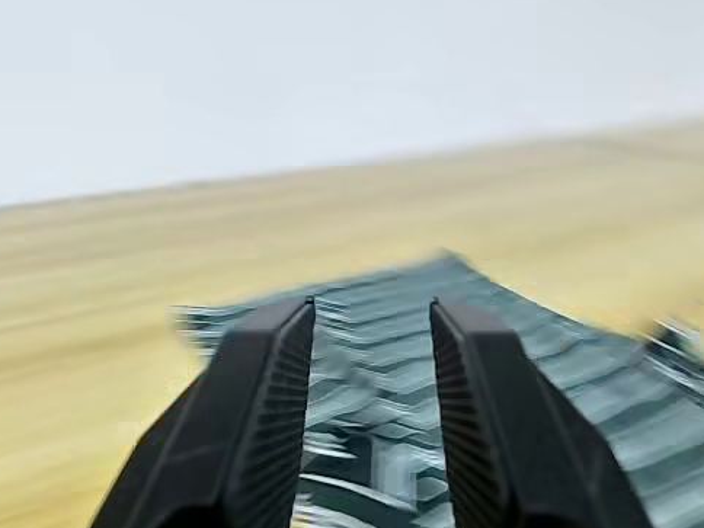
pixel 45,402 z distance from camera	291 millimetres.
camera range to pixel 93,16	547 millimetres.
pixel 578,5 camera depth	740 millimetres.
pixel 2,120 → pixel 310,275 length	475 millimetres.
distant one of pixel 2,120, pixel 79,348	Pixel 2,120.
camera range to pixel 143,69	591 millimetres.
pixel 310,275 distance from viewpoint	431 millimetres.
